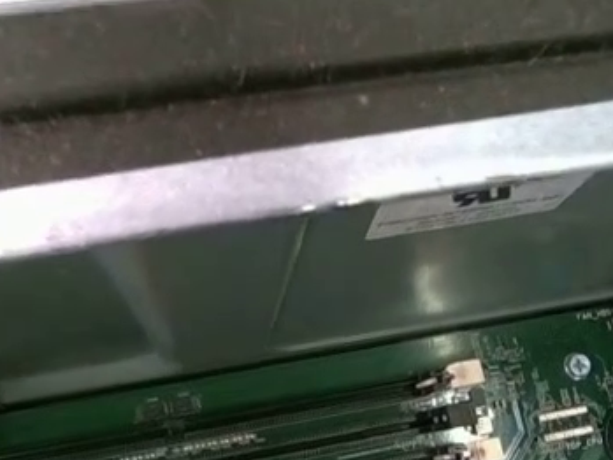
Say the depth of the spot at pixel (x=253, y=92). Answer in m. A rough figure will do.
0.05 meters
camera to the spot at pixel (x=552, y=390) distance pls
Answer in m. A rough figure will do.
0.20 meters
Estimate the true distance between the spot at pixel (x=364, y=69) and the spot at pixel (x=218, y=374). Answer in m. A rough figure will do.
0.15 meters
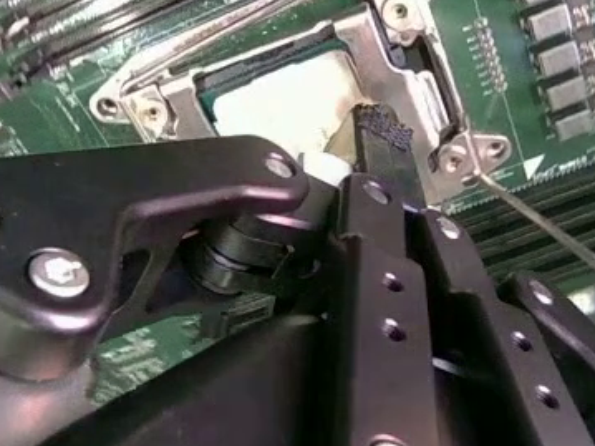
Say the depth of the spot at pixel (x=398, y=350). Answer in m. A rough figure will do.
0.08 meters
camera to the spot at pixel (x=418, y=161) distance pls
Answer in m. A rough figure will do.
0.18 meters
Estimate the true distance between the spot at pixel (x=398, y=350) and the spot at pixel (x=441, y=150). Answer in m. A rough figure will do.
0.11 meters
